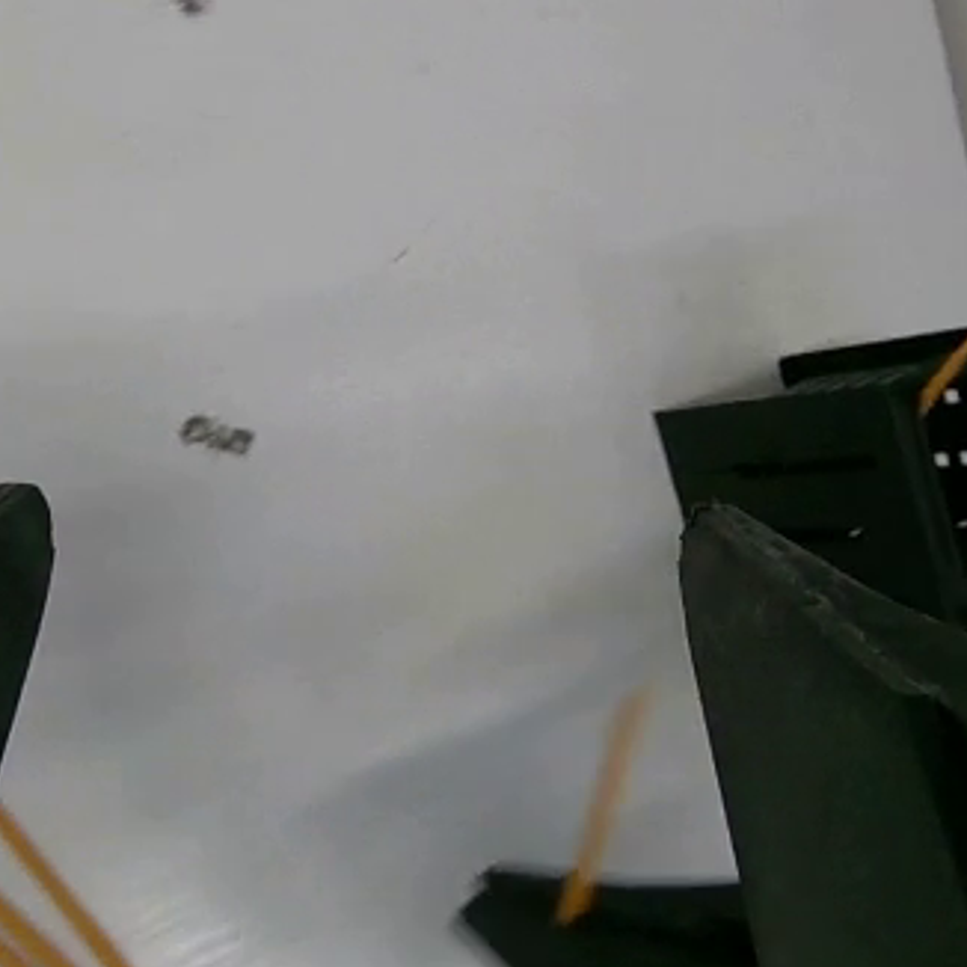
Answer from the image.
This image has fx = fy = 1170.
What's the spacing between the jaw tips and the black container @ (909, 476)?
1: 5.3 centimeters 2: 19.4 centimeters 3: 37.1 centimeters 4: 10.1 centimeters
3
